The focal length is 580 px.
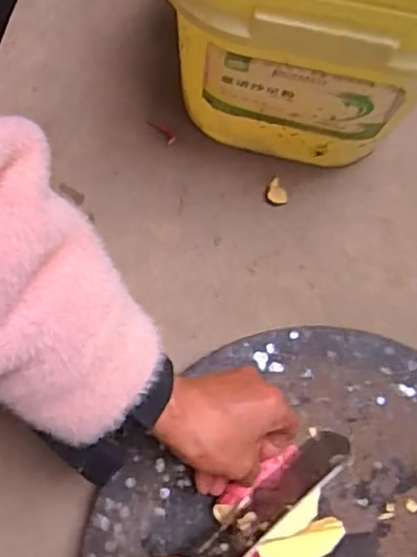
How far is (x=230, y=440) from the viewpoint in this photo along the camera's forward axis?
1.303 ft

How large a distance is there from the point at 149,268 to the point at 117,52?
0.823ft

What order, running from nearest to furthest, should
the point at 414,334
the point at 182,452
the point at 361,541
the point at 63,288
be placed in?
the point at 63,288 → the point at 182,452 → the point at 361,541 → the point at 414,334

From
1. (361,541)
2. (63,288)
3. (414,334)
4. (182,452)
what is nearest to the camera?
(63,288)

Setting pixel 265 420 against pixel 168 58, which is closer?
pixel 265 420

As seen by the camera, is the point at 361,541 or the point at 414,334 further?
the point at 414,334

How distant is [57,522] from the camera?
503 millimetres

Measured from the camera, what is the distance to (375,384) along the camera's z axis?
49.7cm

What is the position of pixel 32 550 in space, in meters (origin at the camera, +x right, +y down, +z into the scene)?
(-0.139, 0.207, 0.498)

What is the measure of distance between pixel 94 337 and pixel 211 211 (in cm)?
26.5

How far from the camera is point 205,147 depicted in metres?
0.577

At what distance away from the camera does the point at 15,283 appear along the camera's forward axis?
11.14 inches

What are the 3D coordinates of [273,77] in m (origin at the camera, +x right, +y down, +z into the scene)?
(0.050, -0.154, 0.431)

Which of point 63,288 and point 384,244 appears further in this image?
point 384,244

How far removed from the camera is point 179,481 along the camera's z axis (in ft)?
1.567

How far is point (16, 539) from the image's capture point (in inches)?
19.62

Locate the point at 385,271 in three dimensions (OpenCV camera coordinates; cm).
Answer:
(16.3, -1.1, 56.0)

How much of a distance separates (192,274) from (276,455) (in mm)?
165

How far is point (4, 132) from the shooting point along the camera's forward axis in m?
0.264

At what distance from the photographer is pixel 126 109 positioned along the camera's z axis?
0.584 m

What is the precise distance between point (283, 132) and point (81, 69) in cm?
23.9

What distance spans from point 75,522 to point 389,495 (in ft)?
0.798

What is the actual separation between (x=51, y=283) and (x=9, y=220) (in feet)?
0.165
